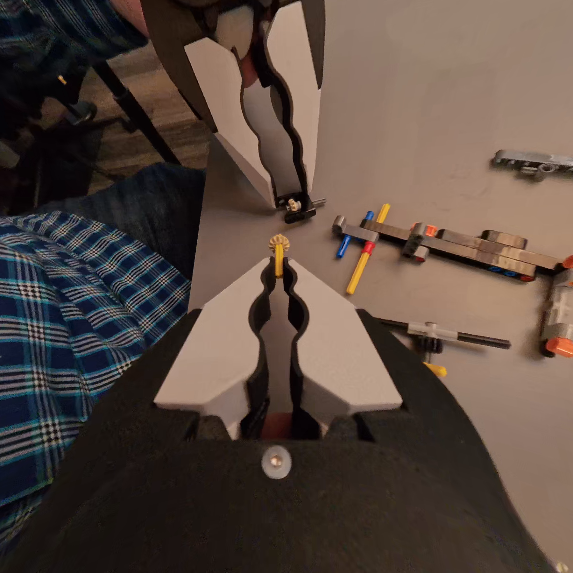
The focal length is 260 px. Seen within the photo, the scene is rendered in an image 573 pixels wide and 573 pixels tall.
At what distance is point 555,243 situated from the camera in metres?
0.16

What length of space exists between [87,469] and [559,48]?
37.3 centimetres

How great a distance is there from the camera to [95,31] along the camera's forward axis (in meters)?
0.18

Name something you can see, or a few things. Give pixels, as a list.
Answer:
- yellow axle (279,266)

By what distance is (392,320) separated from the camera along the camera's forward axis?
0.535 feet

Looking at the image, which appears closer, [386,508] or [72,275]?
[386,508]

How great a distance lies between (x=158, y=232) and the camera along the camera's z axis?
251 mm

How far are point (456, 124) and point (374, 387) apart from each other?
230mm

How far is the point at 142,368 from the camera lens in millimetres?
71

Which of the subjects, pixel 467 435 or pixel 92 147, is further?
pixel 92 147

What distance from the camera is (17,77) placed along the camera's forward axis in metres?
0.20

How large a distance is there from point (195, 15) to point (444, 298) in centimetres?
21.1

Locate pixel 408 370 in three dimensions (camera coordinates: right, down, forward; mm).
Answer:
(34, 24, 73)

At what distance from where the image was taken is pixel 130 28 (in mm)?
179

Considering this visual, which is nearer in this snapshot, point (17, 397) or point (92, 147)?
point (17, 397)

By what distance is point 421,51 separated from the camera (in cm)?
23.5

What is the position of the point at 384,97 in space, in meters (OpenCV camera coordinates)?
(0.086, -0.165, 0.225)

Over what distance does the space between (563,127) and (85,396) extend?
0.35 m
